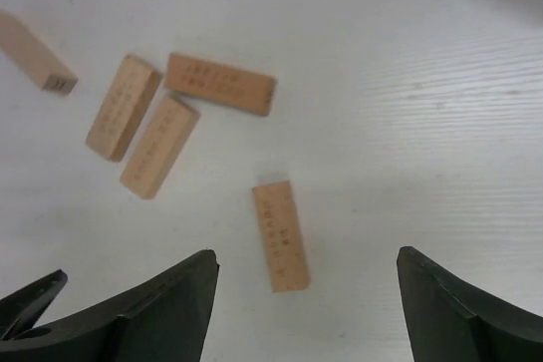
The estimated length of the wood block seen at (x=226, y=85) is 7.6 centimetres.
The distance between the lens and the wood block seen at (x=226, y=85) is 26.0 centimetres.
To grasp the wood block seen at (x=226, y=85), the gripper must open about 2.4 centimetres.
